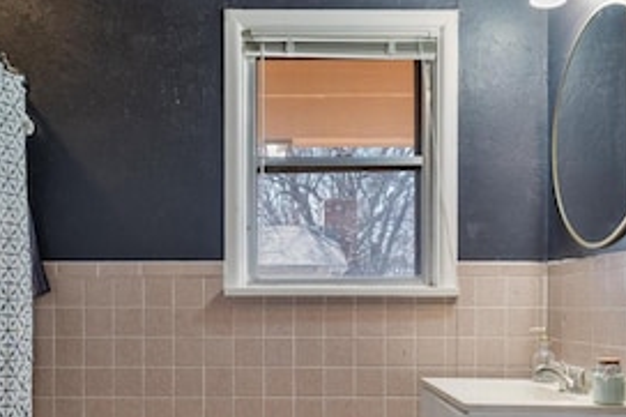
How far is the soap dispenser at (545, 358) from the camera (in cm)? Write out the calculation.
Endpoints: (543, 327), (546, 381)
Physical size ≈ 16.6 cm
Apparent size = √((546 - 543)² + (381 - 327)²) = 54 px
Focal length ≈ 720 px
Depth = focal length × physical size / apparent size = 720 × 16.6 / 54 = 221.3 cm
